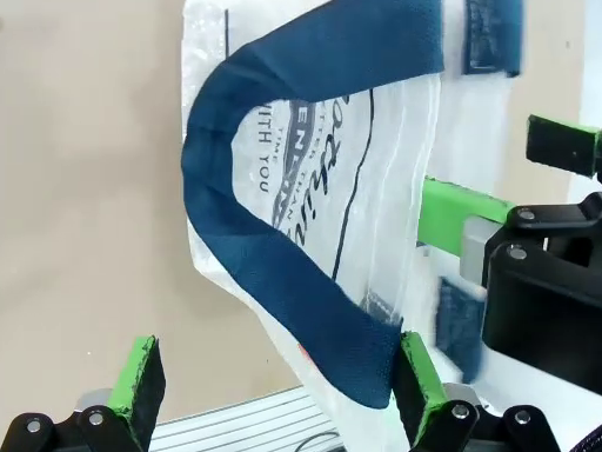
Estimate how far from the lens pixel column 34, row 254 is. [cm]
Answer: 30.4 cm.
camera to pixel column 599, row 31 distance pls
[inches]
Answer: 24.0 in.
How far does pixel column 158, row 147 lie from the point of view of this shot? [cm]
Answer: 33.8 cm.
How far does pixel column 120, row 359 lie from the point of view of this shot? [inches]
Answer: 14.4 in.
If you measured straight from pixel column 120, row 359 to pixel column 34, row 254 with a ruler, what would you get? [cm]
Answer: 13.1 cm.
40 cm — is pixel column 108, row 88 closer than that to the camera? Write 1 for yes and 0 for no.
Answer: 1
